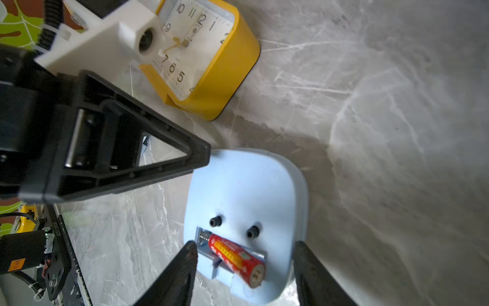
- In this photo, would you say the battery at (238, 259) is down or up from the yellow square clock?
- down
- From the camera's point of view, does the yellow square clock need to move closer or farther to get to the battery?
- closer
